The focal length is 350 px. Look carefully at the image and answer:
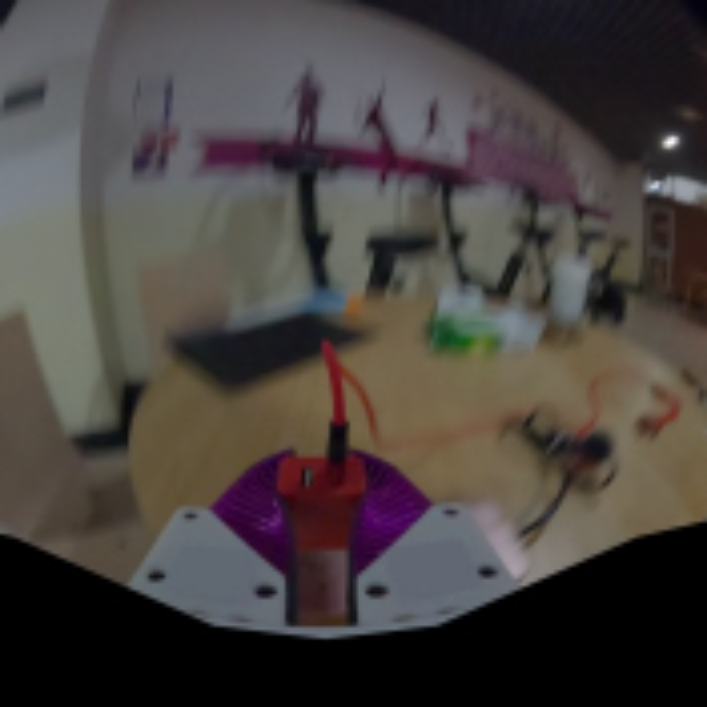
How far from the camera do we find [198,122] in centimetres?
147.5

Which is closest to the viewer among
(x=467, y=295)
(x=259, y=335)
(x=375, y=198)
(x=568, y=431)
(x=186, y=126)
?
(x=568, y=431)

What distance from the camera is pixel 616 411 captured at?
372 millimetres

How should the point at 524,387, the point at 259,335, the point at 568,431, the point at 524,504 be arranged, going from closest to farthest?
the point at 524,504 → the point at 568,431 → the point at 524,387 → the point at 259,335

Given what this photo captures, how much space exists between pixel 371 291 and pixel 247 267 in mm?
921

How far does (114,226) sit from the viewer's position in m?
1.450

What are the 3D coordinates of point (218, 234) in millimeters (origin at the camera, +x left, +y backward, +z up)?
(752, -1791, 659)

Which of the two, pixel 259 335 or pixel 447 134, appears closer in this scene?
pixel 259 335

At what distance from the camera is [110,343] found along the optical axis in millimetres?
1457

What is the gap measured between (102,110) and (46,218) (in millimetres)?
768

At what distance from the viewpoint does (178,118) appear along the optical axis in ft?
4.610

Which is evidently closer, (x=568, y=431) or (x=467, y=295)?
(x=568, y=431)

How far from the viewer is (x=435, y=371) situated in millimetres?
508

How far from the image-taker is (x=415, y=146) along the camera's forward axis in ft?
7.368

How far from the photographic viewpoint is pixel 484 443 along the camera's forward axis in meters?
0.344

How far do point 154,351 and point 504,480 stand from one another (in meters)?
1.234

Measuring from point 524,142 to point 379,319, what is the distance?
3457mm

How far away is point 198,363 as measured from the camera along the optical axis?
494 millimetres

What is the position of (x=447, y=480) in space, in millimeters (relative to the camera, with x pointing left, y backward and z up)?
(-86, -297, -115)

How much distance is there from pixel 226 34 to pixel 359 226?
1594 mm

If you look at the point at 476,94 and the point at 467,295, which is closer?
the point at 467,295

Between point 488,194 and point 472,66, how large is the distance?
1.275 meters

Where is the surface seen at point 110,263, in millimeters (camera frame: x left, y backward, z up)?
(1299, -1509, 460)
